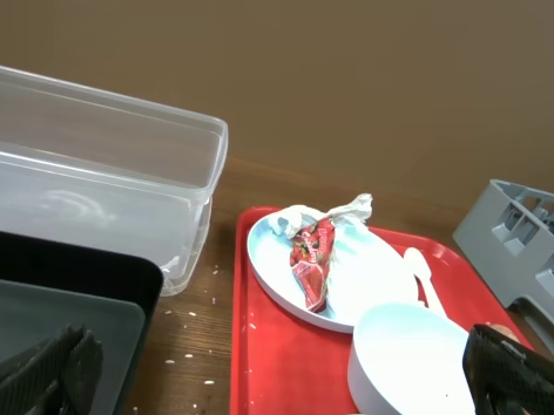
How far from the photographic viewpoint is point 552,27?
0.53 meters

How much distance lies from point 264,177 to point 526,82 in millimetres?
425

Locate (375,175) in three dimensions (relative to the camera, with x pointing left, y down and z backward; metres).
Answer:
(-0.167, -0.055, -0.646)

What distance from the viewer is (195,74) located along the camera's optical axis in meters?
0.56

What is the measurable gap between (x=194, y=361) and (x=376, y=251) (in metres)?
0.25

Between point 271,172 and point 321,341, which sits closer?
point 321,341

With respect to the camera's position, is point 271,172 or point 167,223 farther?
point 271,172

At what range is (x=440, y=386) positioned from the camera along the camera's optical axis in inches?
11.49

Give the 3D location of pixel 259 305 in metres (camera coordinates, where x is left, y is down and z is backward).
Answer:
(0.015, 0.089, -0.345)

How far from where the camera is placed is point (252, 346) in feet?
1.00

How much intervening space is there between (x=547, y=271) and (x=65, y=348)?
1.569 ft

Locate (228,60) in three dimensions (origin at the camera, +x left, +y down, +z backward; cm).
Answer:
(7.0, -21.2, -54.8)

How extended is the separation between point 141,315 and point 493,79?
582 mm

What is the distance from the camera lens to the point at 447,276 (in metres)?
0.47

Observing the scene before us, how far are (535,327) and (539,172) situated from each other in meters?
0.34

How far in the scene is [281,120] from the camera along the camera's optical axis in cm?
59.6

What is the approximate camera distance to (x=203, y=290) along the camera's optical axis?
34.6 cm

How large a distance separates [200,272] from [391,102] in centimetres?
40.1

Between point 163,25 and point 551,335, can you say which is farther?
point 163,25

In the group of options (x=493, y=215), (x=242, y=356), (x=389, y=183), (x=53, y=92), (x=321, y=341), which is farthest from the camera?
(x=389, y=183)

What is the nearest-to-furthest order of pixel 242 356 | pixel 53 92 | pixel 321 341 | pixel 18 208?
pixel 242 356 → pixel 321 341 → pixel 18 208 → pixel 53 92

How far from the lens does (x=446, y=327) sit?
12.32 inches

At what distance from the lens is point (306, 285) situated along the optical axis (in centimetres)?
36.6
